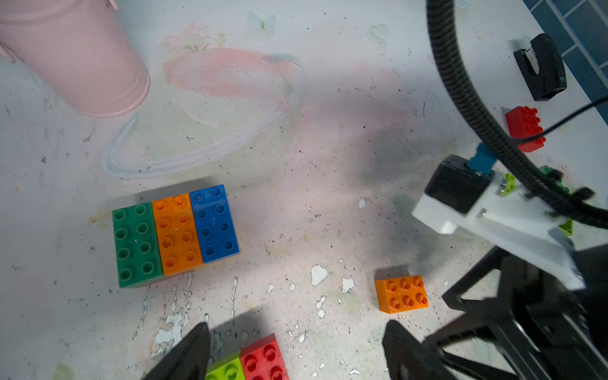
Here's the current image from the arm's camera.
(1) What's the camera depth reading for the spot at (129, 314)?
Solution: 20.0 centimeters.
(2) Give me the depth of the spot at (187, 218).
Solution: 19.0 centimeters.
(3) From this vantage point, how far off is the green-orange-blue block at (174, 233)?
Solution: 18.9 centimeters.
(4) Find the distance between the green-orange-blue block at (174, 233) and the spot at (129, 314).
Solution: 8.9 centimeters.
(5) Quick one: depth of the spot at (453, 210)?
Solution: 15.3 centimeters.
